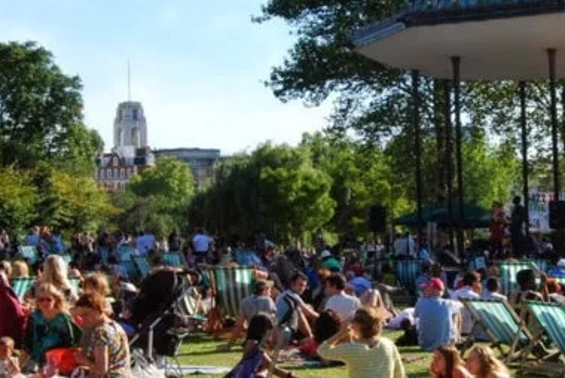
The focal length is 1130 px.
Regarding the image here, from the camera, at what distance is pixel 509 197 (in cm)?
6947

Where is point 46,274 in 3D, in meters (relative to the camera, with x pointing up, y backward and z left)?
(-0.80, -10.63, 2.19)

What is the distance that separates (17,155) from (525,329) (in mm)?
58917

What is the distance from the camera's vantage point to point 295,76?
108ft

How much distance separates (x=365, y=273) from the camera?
22699 mm

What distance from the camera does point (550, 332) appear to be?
1138 cm

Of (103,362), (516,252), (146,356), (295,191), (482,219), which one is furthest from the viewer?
(295,191)

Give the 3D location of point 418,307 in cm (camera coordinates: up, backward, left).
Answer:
(-147, -1389, -169)

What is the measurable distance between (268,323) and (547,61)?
59.7 feet

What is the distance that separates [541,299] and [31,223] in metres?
42.6

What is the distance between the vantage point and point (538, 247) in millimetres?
24725

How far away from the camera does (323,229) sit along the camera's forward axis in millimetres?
73754

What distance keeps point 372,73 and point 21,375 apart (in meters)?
22.5

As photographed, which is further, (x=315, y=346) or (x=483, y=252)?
(x=483, y=252)

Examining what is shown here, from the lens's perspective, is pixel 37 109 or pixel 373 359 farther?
pixel 37 109

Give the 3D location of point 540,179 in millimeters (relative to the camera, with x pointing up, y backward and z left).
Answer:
(428, -48445, -11219)

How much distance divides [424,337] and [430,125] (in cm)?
2210

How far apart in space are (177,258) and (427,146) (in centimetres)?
1417

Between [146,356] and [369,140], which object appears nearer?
[146,356]

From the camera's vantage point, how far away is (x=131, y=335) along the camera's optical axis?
38.9ft

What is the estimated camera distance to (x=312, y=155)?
253ft

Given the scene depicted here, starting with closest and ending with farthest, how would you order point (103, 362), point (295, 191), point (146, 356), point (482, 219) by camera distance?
1. point (103, 362)
2. point (146, 356)
3. point (482, 219)
4. point (295, 191)

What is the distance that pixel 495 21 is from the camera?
2048 centimetres
